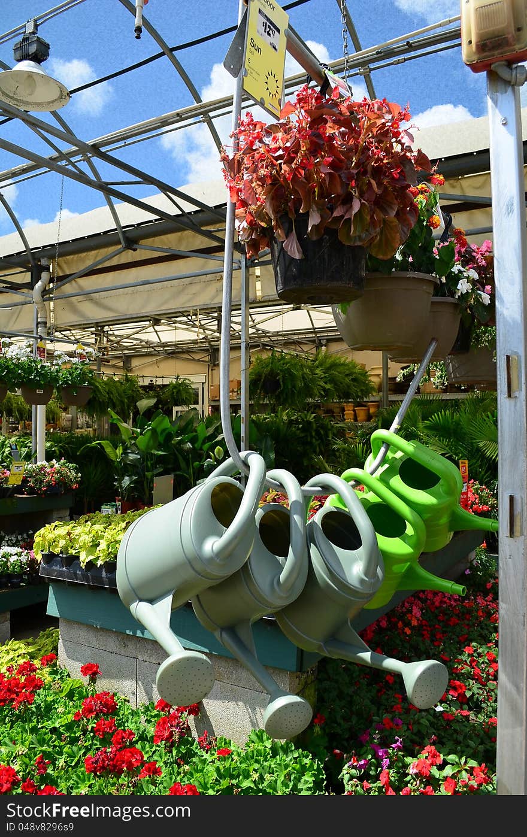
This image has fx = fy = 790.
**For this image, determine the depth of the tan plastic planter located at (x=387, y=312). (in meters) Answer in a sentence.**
Along the camera's viewing axis, the tan plastic planter located at (x=387, y=312) is 1.935 meters out.

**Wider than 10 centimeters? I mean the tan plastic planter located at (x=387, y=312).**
Yep

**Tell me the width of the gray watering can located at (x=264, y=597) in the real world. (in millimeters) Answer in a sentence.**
The gray watering can located at (x=264, y=597) has a width of 199 millimeters.

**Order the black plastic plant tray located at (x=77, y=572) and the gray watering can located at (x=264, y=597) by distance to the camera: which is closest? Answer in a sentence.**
Between the black plastic plant tray located at (x=77, y=572) and the gray watering can located at (x=264, y=597), the one more in the foreground is the gray watering can.

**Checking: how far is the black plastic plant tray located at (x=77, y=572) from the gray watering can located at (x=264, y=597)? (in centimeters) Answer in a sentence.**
distance from the black plastic plant tray located at (x=77, y=572) to the gray watering can located at (x=264, y=597) is roughly 146.3 centimeters

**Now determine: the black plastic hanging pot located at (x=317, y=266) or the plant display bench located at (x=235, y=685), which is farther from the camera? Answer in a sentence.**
Out of the black plastic hanging pot located at (x=317, y=266) and the plant display bench located at (x=235, y=685), the one further from the camera is the plant display bench.

